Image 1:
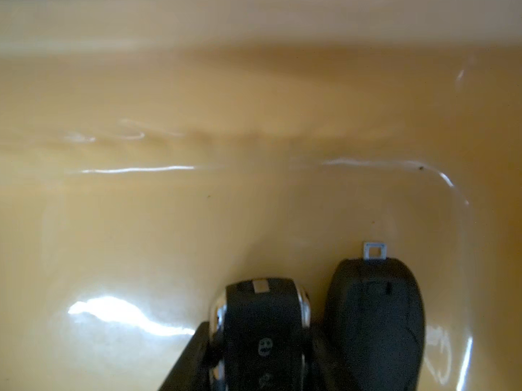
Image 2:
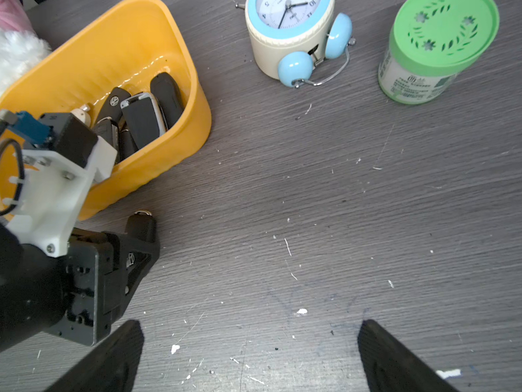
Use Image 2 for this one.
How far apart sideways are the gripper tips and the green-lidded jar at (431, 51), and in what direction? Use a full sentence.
The lateral offset of the green-lidded jar at (431, 51) from the gripper fingertips is 0.128 m right.

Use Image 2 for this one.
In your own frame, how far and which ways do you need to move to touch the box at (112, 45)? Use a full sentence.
The gripper-frame move from the fingertips to the box at (112, 45) is 0.164 m left, 0.121 m up and 0.232 m forward.

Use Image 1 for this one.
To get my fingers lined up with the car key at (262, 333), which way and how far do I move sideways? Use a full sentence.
To line the gripper up with the car key at (262, 333), it needs to move 0.002 m left.

